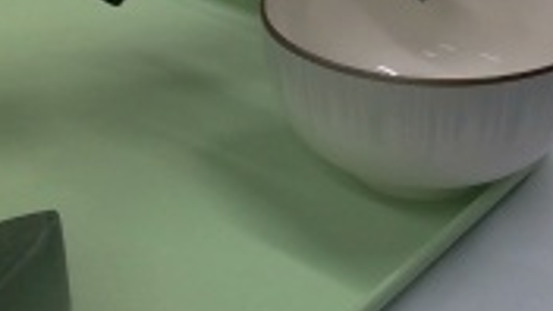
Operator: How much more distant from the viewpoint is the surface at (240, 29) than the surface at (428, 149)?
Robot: 16 centimetres.
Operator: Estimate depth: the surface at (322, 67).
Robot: 20 centimetres.
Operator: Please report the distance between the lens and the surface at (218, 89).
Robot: 32 centimetres.
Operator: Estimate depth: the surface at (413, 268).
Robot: 20 centimetres.
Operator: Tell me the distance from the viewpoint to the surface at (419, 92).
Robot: 19 centimetres.
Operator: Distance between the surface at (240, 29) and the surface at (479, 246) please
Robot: 19 centimetres.
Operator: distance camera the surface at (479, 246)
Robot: 22 centimetres.
